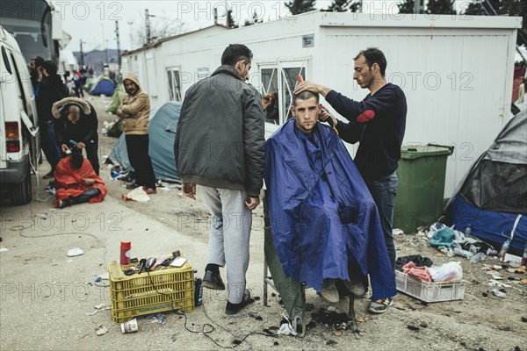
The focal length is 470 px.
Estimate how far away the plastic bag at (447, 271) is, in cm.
439.1
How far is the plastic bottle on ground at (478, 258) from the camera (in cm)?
575.8
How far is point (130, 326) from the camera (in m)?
3.543
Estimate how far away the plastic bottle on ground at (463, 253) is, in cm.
589.5
